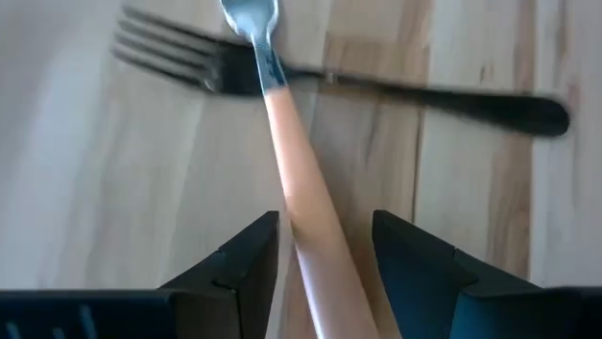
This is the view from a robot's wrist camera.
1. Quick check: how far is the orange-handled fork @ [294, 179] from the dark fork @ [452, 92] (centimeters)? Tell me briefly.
I'd say 7.5 cm.
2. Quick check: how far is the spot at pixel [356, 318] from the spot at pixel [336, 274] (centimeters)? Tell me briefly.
I'd say 1.4 cm.
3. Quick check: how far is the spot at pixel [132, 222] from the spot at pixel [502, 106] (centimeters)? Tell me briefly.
I'd say 15.1 cm.
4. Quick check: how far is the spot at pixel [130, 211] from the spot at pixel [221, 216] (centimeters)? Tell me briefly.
I'd say 3.4 cm.
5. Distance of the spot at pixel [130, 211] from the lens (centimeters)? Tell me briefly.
Roughly 11.6 cm.
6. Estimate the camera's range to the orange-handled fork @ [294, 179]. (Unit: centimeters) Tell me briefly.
The orange-handled fork @ [294, 179] sits about 10.6 cm away.
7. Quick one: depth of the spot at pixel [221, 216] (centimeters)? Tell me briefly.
Close to 11.6 cm.
